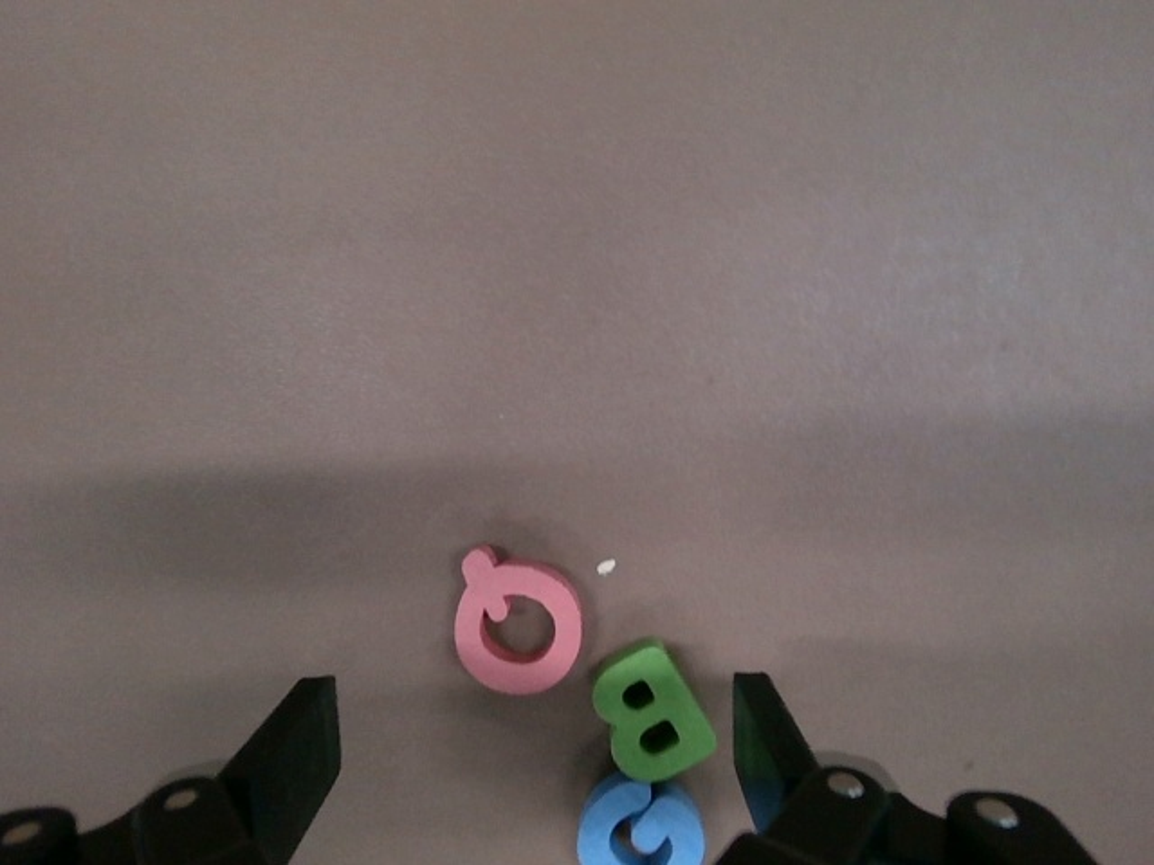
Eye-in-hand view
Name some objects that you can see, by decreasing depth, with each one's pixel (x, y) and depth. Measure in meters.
- green letter B: [660, 730], 0.178 m
- pink letter Q: [489, 584], 0.173 m
- blue letter: [666, 826], 0.173 m

